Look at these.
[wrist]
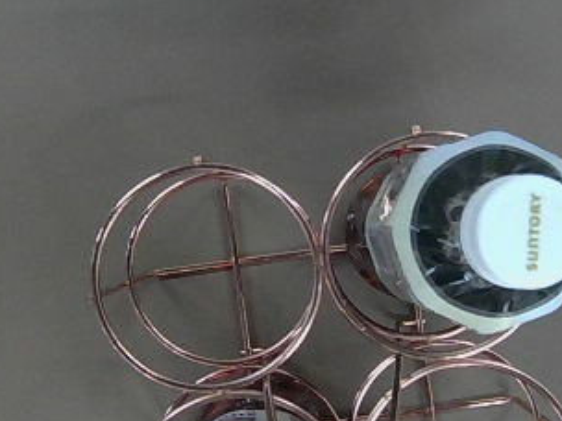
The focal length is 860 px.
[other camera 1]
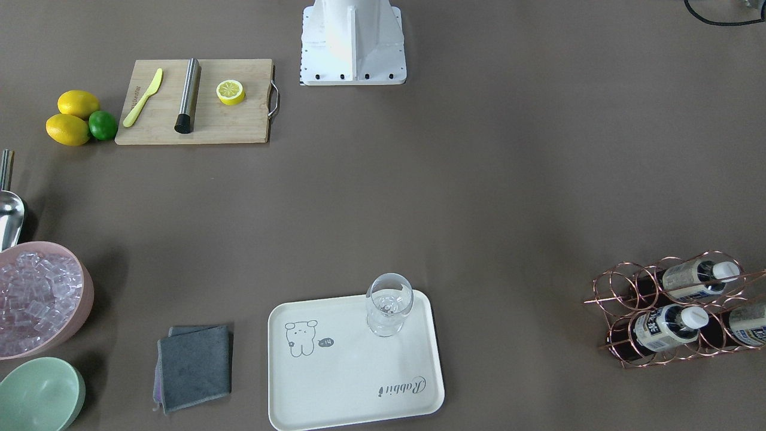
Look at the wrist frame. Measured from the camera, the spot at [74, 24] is 441 millimeters away.
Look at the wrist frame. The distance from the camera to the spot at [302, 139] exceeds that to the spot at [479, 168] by 187 millimeters.
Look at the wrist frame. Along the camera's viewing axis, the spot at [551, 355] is 426 millimeters out.
